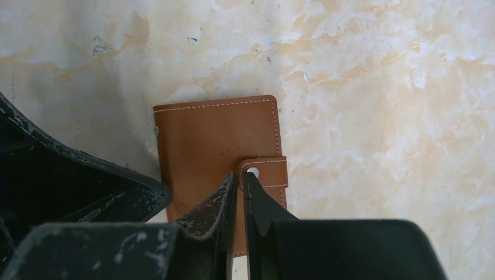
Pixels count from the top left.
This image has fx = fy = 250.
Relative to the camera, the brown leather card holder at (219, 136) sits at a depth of 162 millimetres.
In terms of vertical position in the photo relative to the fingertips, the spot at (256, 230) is further down.
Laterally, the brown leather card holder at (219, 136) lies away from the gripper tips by 14 millimetres to the left.
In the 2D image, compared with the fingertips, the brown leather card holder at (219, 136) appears higher.
